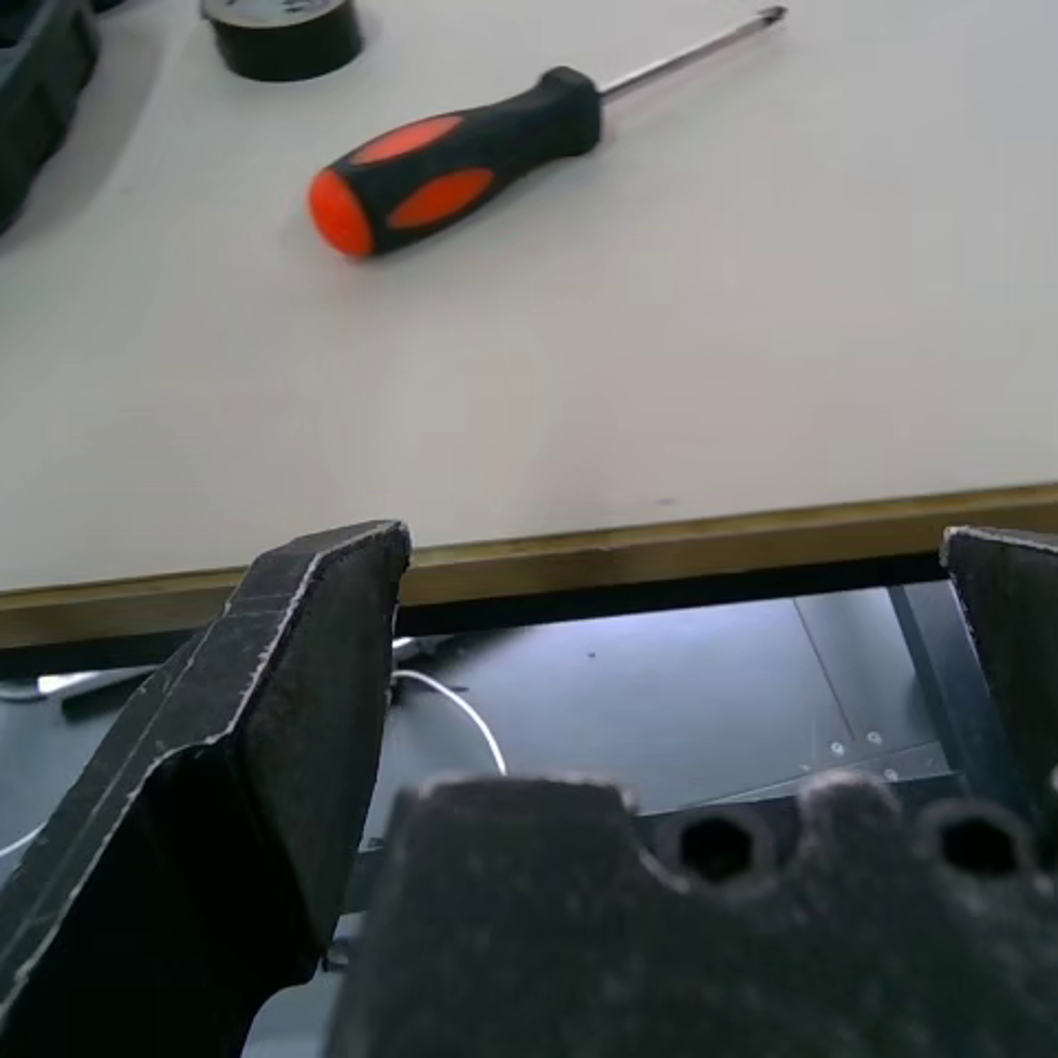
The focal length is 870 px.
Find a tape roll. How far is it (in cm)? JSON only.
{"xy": [283, 34], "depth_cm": 28.3}
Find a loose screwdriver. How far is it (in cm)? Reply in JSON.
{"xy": [466, 162], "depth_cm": 23.8}
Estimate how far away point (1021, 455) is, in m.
0.195
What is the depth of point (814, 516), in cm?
19.0
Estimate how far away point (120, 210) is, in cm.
25.2
